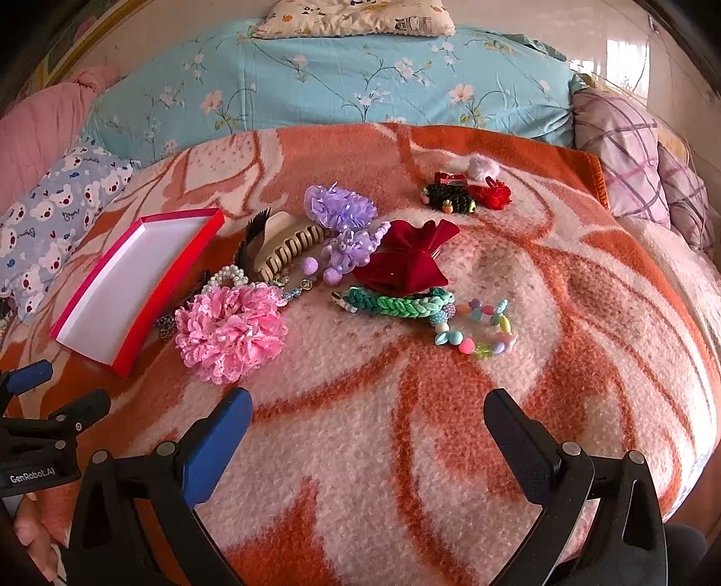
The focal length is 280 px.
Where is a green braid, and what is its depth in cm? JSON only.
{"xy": [424, 304], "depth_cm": 18.8}
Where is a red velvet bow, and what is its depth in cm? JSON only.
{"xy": [406, 269], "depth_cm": 21.6}
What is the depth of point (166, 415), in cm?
15.8
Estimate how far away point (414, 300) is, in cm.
19.2
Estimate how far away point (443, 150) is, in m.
0.46
